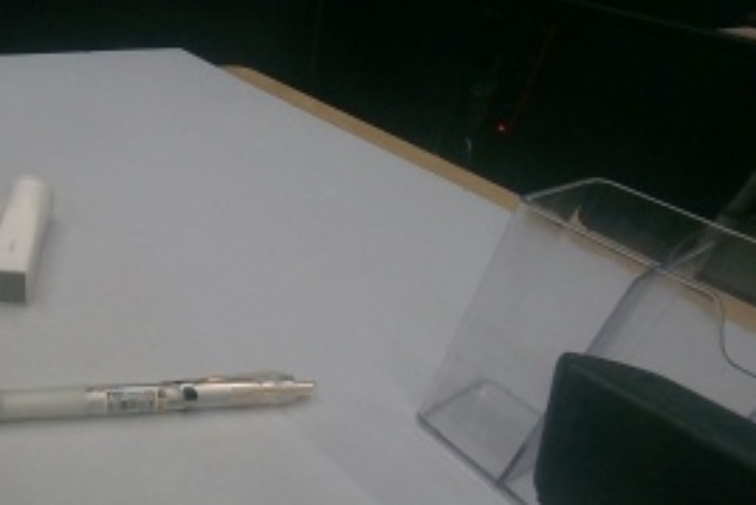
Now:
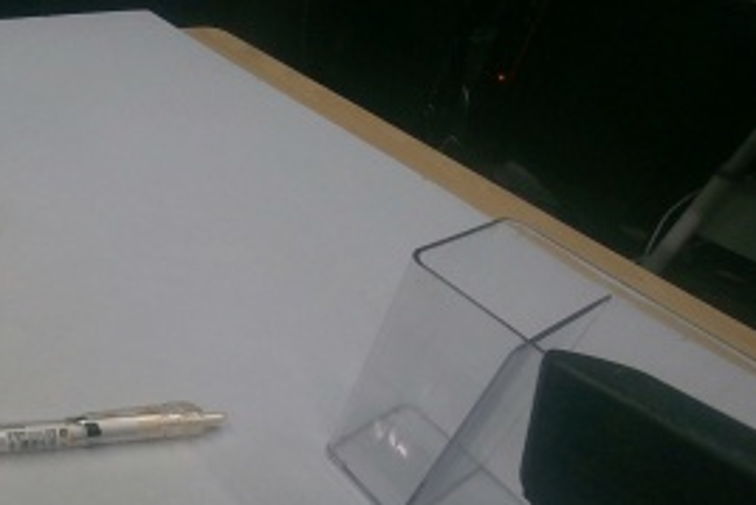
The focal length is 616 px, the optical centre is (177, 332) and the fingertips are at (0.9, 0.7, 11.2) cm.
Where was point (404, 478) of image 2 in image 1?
[502, 444]
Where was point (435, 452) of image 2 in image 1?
[528, 422]
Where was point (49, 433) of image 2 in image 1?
[147, 394]
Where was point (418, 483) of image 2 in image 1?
[518, 448]
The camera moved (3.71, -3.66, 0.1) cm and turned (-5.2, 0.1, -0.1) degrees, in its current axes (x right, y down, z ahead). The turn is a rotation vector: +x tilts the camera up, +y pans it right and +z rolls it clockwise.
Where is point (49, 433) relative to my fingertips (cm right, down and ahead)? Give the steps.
In image 1: (147, 394)
Lens distortion: small
With the camera's turn undone = (147, 394) rotated by (5.2, -0.1, 0.1) degrees = (146, 338)
Shift in x = 146 - 49 = 97 px
Pixels from centre = 146 - 177 = -31 px
Depth = (focal length × move right - pixels from centre × move ahead) / shift = (616 × 3.71 - (-31) × 0.1) / 97 = (2285.36 - (-3.1)) / 97 = 2288.46 / 97 = 23.6 cm
Right of the camera = (x - centre x) × depth / focal length = (49 - 177) × 23.6 / 616 = -4.9 cm
Down from the camera = (y - centre y) × depth / focal length = (433 - 332) × 23.6 / 616 = 3.9 cm
Offset = (right, down, depth) - fingertips = (-4.9, 3.9, 23.6) - (0.9, 0.7, 11.2) = (-5.8, 3.2, 12.4) cm
If I closed now, would that point be between the fingertips? no
